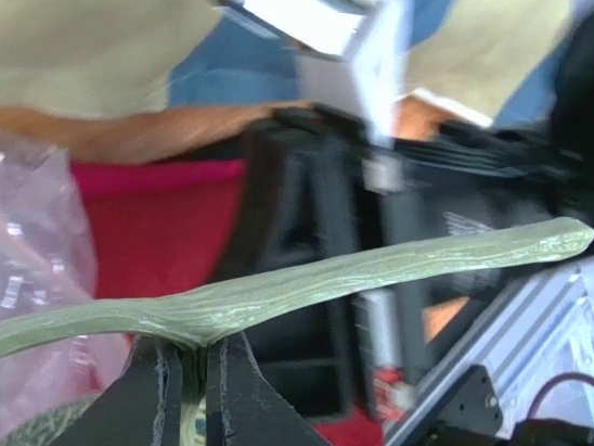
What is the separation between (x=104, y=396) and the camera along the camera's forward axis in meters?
0.094

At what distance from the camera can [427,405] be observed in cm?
61.7

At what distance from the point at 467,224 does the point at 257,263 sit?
0.070 meters

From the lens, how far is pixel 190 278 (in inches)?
15.62

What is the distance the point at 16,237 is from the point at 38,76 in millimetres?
78

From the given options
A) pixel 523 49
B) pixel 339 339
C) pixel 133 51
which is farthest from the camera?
pixel 523 49

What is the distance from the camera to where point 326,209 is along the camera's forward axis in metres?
0.221

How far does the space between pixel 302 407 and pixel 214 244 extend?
17.7 centimetres

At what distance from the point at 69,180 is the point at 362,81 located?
0.188m

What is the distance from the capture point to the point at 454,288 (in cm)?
24.2

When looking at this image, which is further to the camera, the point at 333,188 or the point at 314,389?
the point at 314,389

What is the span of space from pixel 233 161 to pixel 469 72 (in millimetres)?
219

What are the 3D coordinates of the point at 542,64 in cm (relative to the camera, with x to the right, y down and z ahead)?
(19.8, -12.9, 61.2)

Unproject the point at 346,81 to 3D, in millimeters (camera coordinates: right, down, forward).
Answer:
(14, -44, 224)

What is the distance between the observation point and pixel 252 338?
0.804 ft

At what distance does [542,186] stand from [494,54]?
0.334 meters

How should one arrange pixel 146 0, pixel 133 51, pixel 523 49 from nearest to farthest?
pixel 146 0, pixel 133 51, pixel 523 49

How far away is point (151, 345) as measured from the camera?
4.59 inches

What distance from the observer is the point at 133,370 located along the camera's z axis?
0.105 metres

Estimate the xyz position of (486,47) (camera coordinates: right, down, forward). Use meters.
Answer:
(0.134, -0.127, 0.536)

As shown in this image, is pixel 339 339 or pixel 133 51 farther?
pixel 133 51

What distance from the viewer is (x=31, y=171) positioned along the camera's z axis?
1.105 ft
